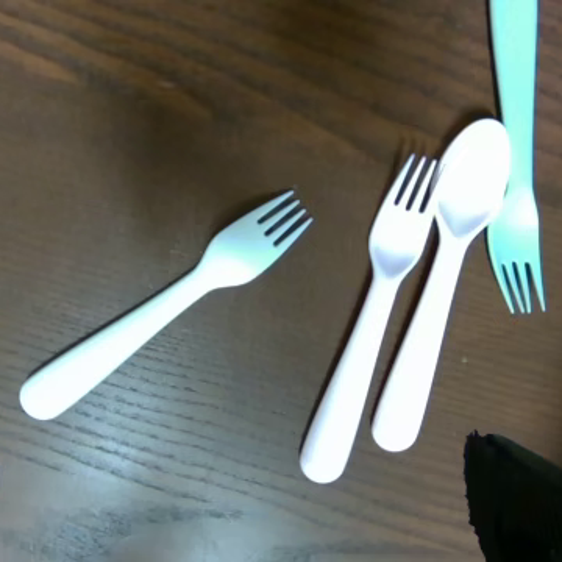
offset from gripper axis to the spoon seen at (473, 166)	Right 11.6 cm and up 1.8 cm
gripper-closest of the white plastic fork seen at (400, 228) and the teal plastic fork seen at (511, 234)	The white plastic fork
measured depth of the spoon seen at (473, 166)	23.1 cm
